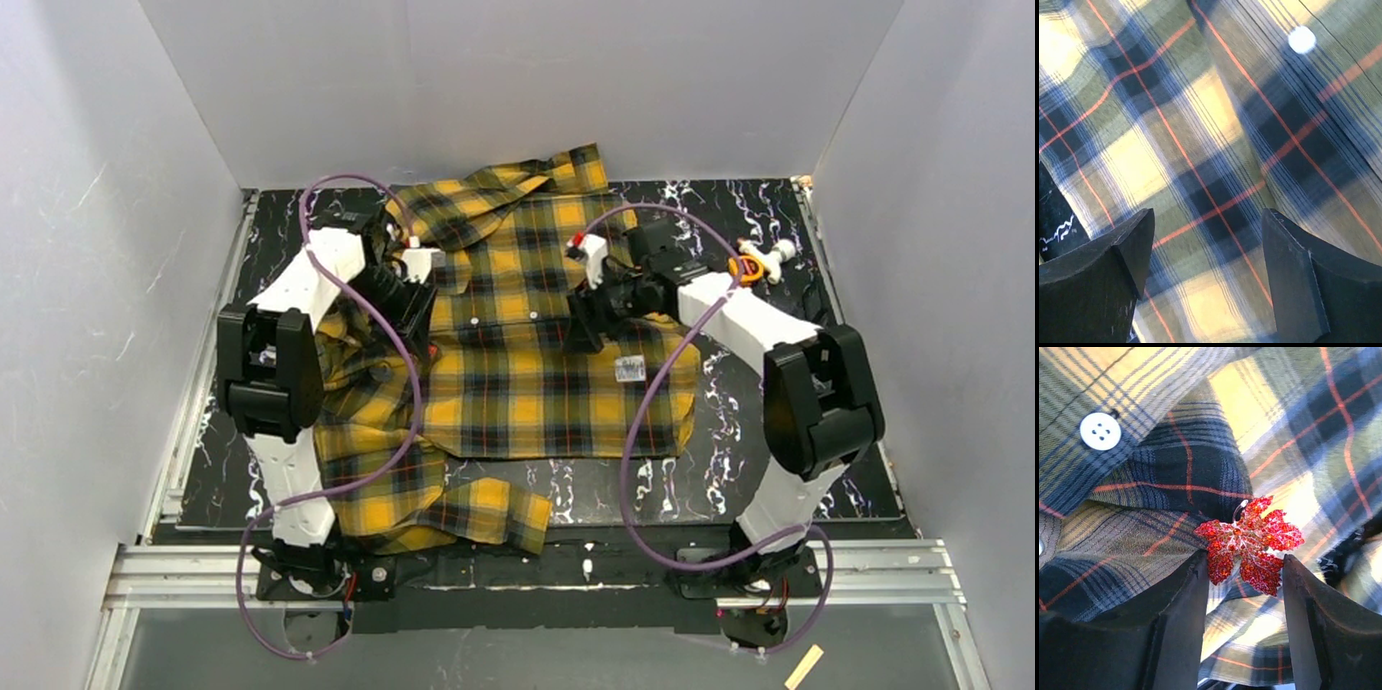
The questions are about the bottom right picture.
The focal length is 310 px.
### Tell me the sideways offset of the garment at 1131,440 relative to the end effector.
46mm to the left

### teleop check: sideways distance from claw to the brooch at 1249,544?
2mm to the right

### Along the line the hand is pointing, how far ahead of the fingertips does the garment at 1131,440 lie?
24mm

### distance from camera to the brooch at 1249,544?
138mm

